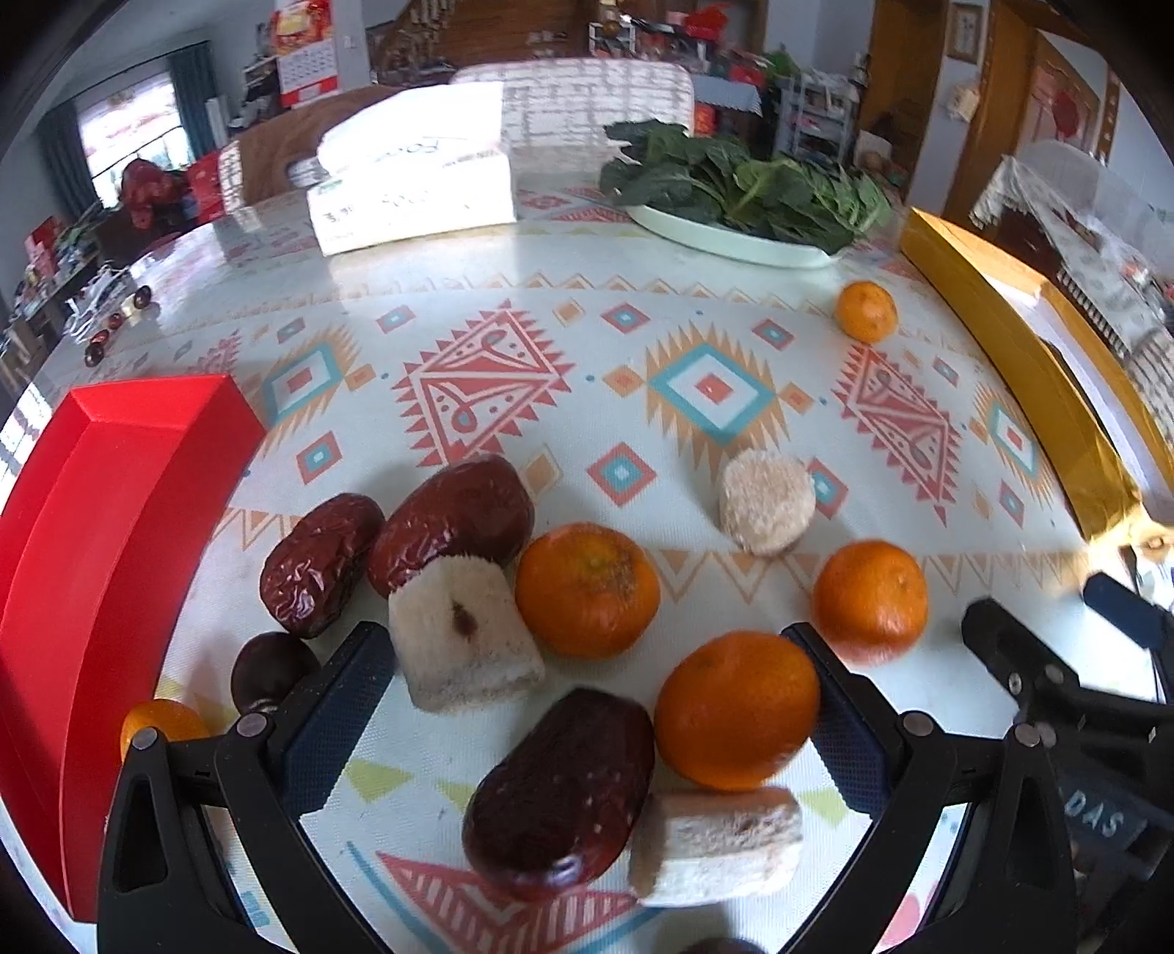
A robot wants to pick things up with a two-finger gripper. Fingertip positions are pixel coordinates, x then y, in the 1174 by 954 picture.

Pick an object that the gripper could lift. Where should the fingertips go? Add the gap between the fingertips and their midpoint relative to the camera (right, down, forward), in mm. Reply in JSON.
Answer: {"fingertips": [[645, 508], [852, 518]], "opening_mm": 71, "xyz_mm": [53, 6, 132]}

